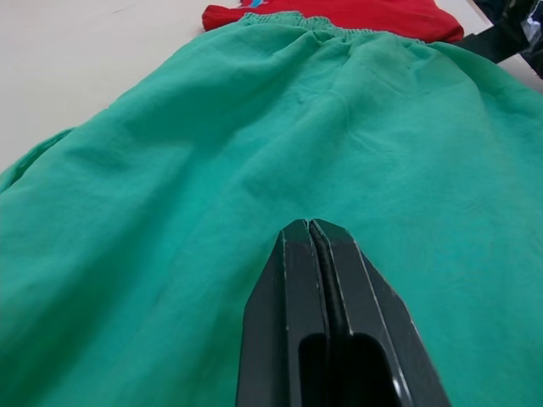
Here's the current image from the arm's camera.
(1) Say how far the spot at column 133, row 261 is from the spot at column 133, row 281. (in centimetres)
Solution: 0.5 cm
(2) Work out whether the spot at column 177, row 333 or the spot at column 229, row 151 is the more distant one.
Solution: the spot at column 229, row 151
(3) Between the spot at column 438, row 186 and the spot at column 133, row 261, which is at greater depth?
Solution: the spot at column 438, row 186
(4) Check whether the distance from the camera to the spot at column 465, row 233 exceeds 20 cm.
Solution: nope
(5) Calculate the distance from the spot at column 177, row 333 to the spot at column 388, row 68. (in centimetres)
Solution: 15.2 cm
(6) Please tell me whether the spot at column 133, row 281 or the spot at column 388, row 68 is farther from the camera.
Solution: the spot at column 388, row 68
